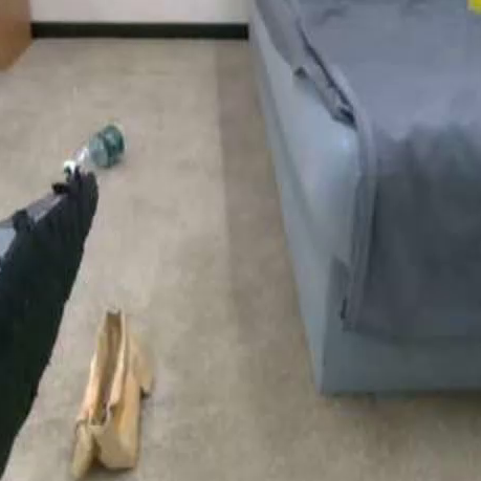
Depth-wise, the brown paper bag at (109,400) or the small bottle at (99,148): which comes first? the brown paper bag
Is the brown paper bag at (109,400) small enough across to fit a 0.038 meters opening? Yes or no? no
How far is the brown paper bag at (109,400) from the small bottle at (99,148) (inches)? 24.4 inches
